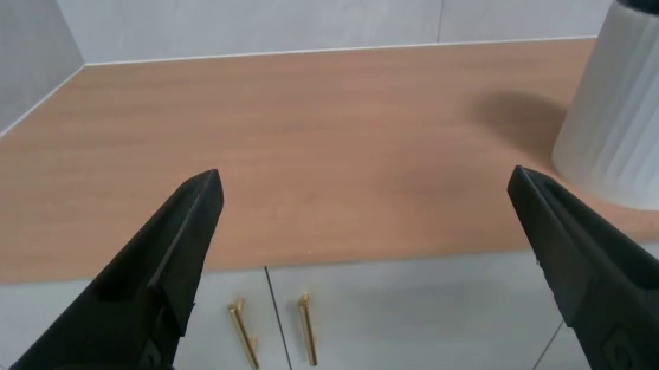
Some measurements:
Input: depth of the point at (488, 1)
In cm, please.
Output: 84.3 cm
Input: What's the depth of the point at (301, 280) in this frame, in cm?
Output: 43.8 cm
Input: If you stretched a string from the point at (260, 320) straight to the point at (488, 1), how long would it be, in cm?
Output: 80.4 cm
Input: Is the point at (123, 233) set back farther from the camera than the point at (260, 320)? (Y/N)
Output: N
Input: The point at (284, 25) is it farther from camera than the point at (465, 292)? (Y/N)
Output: Y
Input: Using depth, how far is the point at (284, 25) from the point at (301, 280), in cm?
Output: 62.2 cm
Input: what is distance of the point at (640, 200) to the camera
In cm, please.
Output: 41.6 cm
